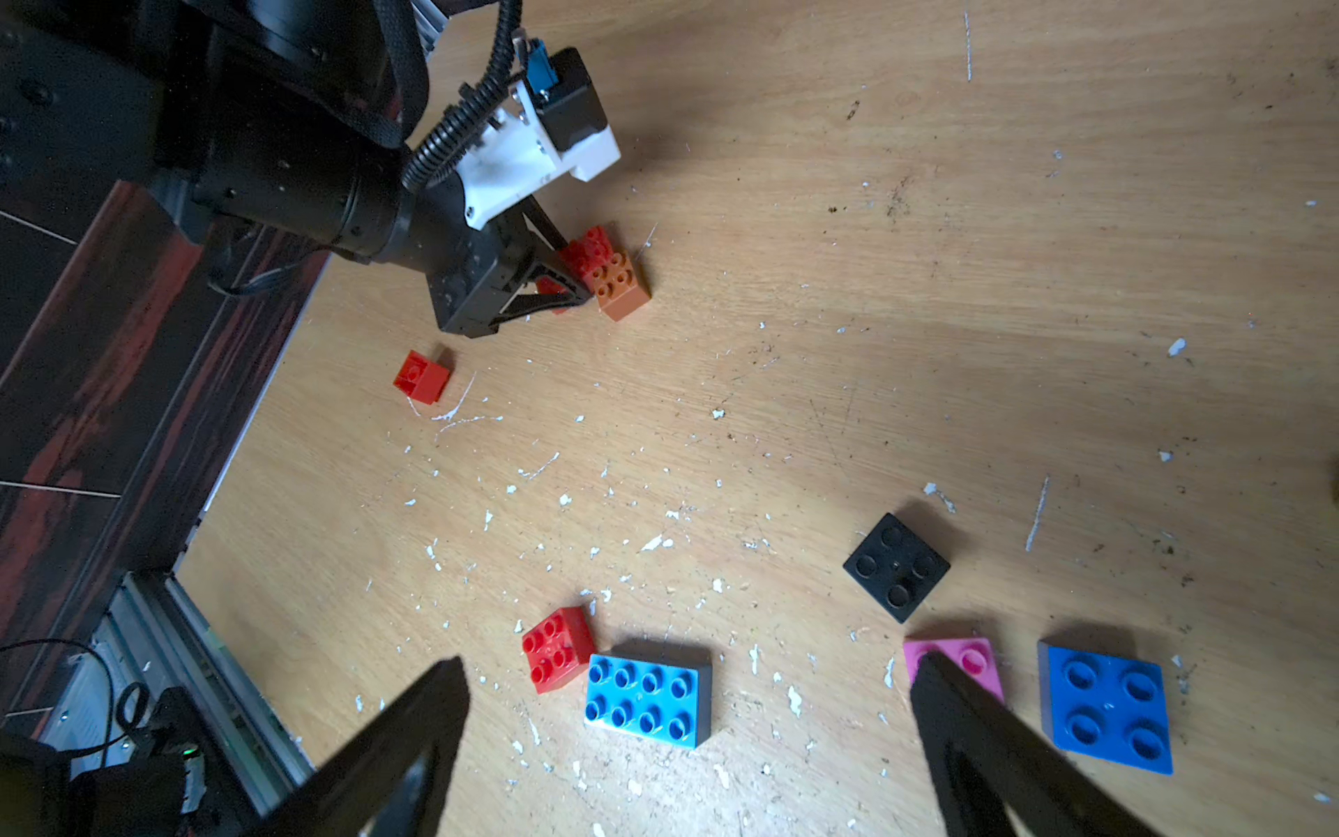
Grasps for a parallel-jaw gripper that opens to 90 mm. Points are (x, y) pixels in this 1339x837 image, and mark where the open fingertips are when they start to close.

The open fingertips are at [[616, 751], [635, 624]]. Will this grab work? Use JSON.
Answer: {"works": true}

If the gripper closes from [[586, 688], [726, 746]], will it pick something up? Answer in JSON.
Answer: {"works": true}

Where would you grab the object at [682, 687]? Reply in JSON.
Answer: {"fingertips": [[648, 755], [657, 635]]}

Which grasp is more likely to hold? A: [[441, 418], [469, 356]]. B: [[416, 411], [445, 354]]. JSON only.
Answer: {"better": "B", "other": "misses"}

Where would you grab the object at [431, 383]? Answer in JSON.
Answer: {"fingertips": [[407, 422], [454, 341]]}

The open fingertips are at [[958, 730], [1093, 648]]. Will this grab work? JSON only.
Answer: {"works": false, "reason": "finger_hits_object"}

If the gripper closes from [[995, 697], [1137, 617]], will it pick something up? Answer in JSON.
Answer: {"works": false, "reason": "slips"}

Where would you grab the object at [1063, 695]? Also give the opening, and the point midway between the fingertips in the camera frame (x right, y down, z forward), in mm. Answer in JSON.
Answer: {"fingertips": [[1006, 680], [1195, 721]], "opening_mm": 55, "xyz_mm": [156, 100, 175]}

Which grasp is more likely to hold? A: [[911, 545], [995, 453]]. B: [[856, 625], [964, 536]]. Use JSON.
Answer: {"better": "B", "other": "finger_hits_object"}

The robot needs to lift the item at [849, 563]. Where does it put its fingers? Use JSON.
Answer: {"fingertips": [[856, 614], [936, 522]]}

